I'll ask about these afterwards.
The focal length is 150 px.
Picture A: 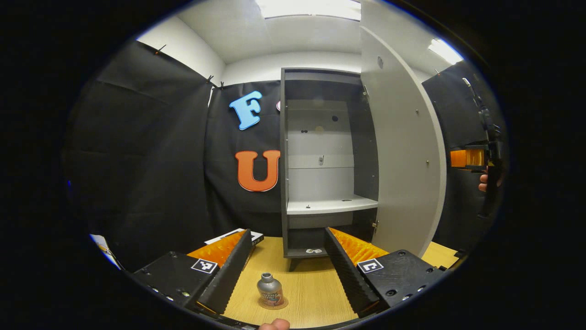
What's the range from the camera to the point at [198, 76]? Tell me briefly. Estimated at 29.6 inches.
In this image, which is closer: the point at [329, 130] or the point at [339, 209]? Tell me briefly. That would be the point at [339, 209].
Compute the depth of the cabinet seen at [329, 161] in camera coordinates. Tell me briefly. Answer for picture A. Maybe 27.5 inches.
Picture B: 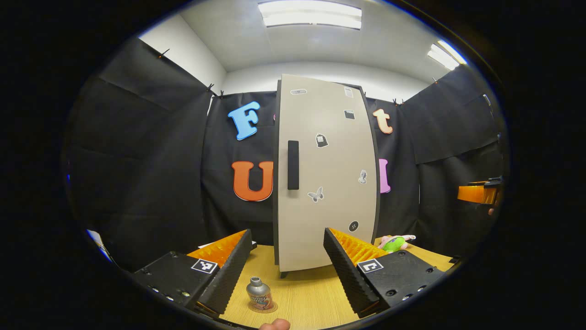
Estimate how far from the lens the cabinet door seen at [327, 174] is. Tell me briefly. Maybe 16.7 inches.
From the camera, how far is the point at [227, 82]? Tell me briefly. 65.0 inches from the camera.
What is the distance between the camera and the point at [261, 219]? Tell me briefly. The camera is 32.6 inches from the point at [261, 219].
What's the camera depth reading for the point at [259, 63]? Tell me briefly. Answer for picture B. Somewhere near 66.7 inches.
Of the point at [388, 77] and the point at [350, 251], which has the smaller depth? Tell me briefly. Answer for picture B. The point at [350, 251] is the nearer one.
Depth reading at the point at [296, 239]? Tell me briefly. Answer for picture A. About 22.3 inches from the camera.
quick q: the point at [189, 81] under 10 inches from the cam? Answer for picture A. no
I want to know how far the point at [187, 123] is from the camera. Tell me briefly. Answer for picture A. It's 29.2 inches away.
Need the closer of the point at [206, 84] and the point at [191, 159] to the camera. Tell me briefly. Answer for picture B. It's the point at [191, 159].
